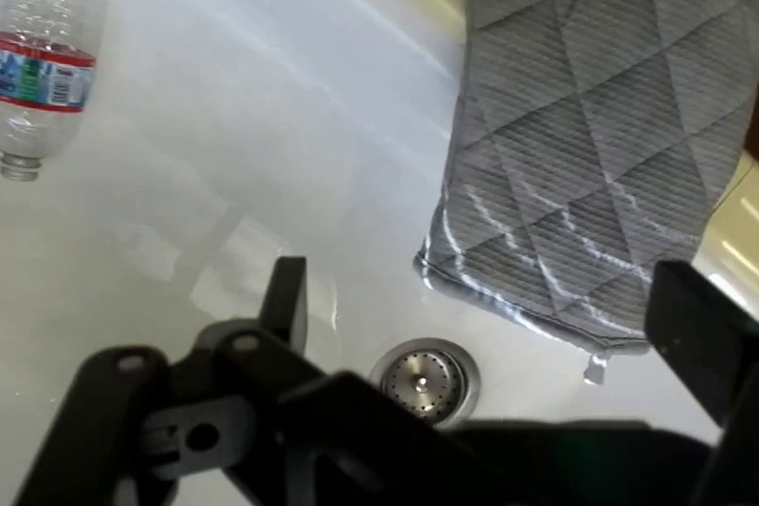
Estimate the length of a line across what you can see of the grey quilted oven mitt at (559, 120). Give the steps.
Physical size ≈ 15.4 cm
Opposite edges: (456, 107), (742, 145)
Apparent size = √((742 - 456)² + (145 - 107)²) = 289 px
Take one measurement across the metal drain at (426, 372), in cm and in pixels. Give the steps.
Physical size ≈ 10.0 cm
Opposite edges: (393, 348), (474, 406)
Apparent size = √((474 - 393)² + (406 - 348)²) = 100 px
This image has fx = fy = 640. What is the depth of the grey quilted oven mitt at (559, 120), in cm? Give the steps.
Depth = focal length · physical size / apparent size = 640 · 15.4 / 289 = 34.1 cm
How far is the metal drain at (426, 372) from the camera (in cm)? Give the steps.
Depth = focal length · physical size / apparent size = 640 · 10.0 / 100 = 64.0 cm
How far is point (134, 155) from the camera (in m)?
0.519
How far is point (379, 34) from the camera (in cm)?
38.2
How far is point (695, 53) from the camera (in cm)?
31.9
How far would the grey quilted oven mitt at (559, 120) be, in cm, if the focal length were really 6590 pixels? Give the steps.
Depth = focal length · physical size / apparent size = 6590 · 15.4 / 289 = 351.2 cm
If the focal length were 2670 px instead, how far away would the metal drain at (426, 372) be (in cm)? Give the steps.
Depth = focal length · physical size / apparent size = 2670 · 10.0 / 100 = 267.0 cm
